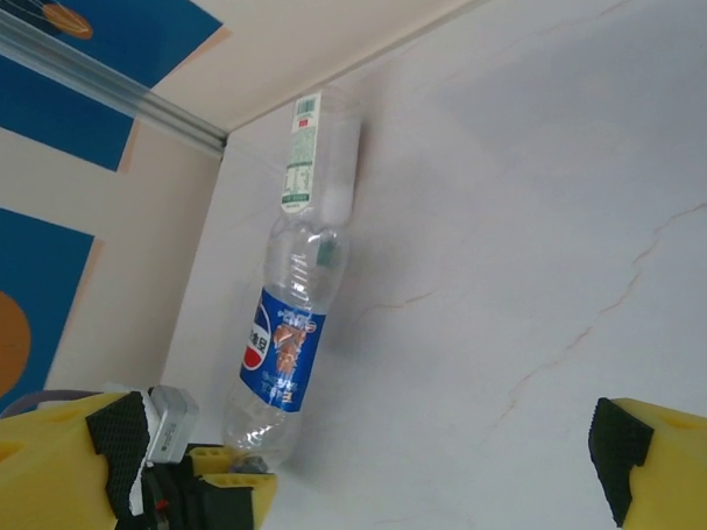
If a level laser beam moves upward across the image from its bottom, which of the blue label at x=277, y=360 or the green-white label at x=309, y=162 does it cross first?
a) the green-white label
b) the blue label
b) the blue label
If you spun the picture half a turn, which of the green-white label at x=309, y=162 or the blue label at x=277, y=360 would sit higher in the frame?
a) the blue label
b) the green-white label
a) the blue label
